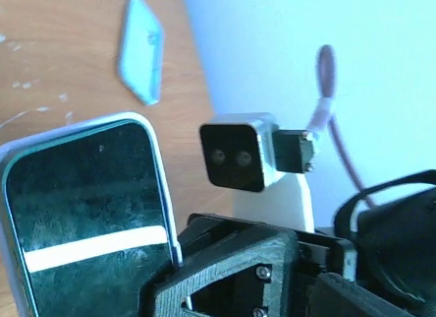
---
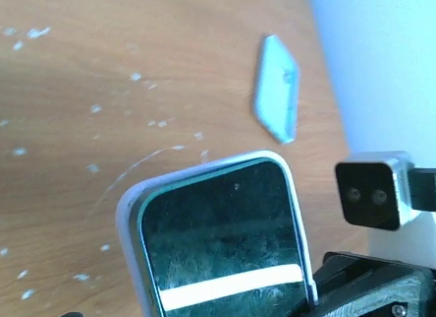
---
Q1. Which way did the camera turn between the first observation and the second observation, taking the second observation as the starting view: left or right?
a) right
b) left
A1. a) right

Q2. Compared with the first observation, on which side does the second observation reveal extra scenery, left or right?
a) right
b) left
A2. b) left

